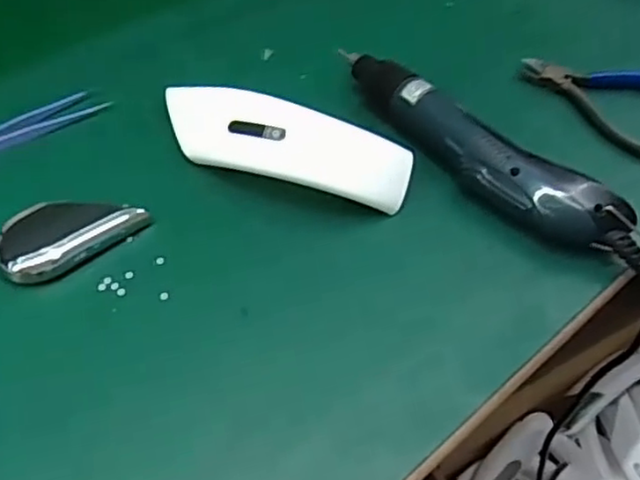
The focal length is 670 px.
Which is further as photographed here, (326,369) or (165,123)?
(165,123)

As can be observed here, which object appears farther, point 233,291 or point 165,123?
point 165,123

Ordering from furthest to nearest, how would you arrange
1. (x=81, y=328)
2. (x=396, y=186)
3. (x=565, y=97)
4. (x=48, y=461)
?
(x=565, y=97), (x=396, y=186), (x=81, y=328), (x=48, y=461)

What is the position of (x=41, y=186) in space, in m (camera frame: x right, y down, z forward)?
(-0.171, -0.034, 0.422)

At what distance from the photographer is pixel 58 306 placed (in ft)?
1.236

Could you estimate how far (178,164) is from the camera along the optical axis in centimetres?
43.2

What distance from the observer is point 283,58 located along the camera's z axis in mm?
498

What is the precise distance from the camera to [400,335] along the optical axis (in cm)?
37.8

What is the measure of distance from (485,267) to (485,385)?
7.7 centimetres

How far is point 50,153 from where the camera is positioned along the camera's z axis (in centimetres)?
43.7

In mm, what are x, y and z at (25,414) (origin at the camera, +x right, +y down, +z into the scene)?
(-143, 84, 341)

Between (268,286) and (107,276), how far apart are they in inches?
3.53

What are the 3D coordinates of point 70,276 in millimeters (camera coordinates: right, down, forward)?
(-140, 20, 390)

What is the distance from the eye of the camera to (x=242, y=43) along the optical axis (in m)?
0.512

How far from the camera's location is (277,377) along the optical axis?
355mm

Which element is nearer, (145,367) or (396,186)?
(145,367)

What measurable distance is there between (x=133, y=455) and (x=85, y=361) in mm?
59

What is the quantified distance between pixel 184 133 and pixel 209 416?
0.186 metres

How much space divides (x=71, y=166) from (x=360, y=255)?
191 mm

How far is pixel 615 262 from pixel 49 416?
0.318 meters

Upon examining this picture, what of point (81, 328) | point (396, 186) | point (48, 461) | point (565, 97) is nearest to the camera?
point (48, 461)

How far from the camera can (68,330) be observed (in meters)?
0.368

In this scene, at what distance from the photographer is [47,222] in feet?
1.317
